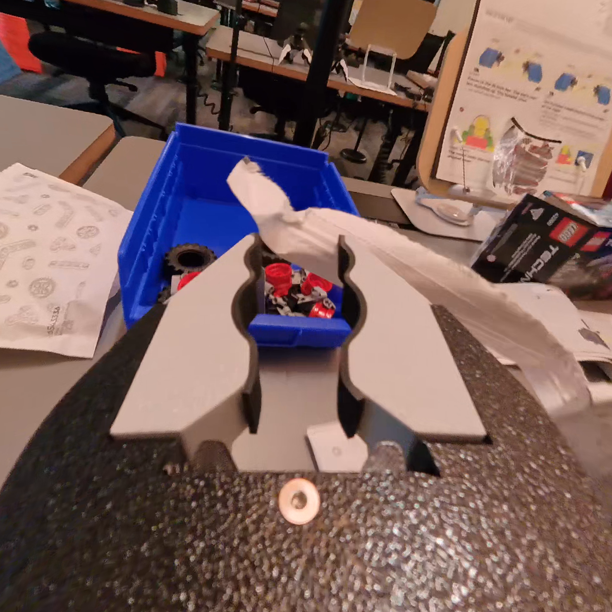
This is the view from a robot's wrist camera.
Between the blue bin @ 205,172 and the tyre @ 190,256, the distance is 16.4 cm.
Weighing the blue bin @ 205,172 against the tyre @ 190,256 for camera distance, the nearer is the tyre.
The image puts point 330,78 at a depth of 138.9 cm.
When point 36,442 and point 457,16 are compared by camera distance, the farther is point 457,16.
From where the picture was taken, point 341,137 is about 299.1 cm away.
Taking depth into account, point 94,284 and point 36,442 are 27.0 cm apart.
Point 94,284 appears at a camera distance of 29.1 cm.
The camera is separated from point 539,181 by 51.6 cm.
